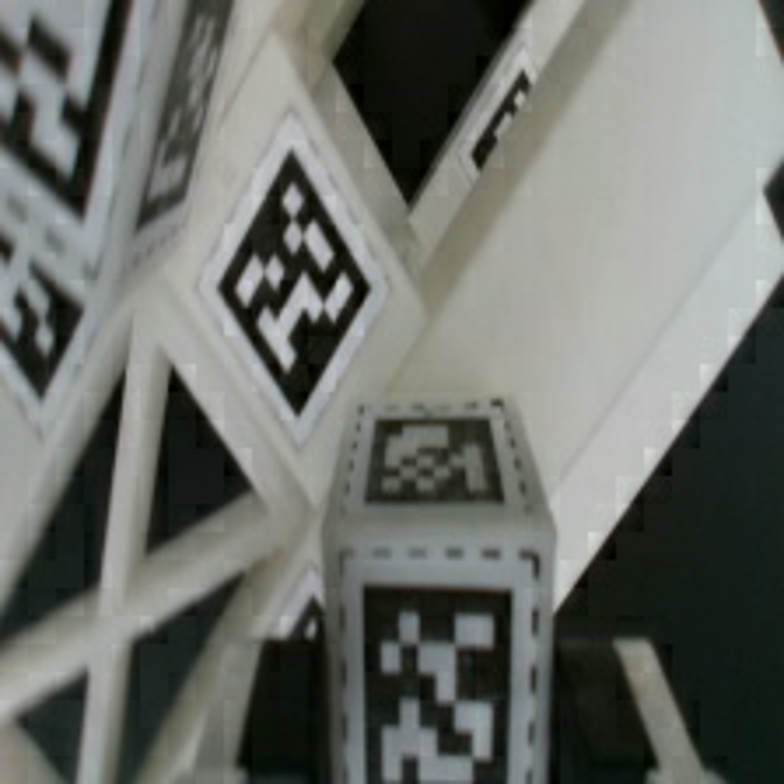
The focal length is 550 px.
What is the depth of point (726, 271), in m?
0.18
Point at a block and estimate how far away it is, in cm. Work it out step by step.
Location: (439, 579)
Endpoints: (327, 591), (551, 591)
Apparent size = 551 − 327 = 224 px
True size ≈ 2.8 cm
Distance from the camera = focal length × true size / apparent size = 550 × 2.8 / 224 = 6.9 cm
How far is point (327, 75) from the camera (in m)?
0.19
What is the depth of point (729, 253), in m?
0.18
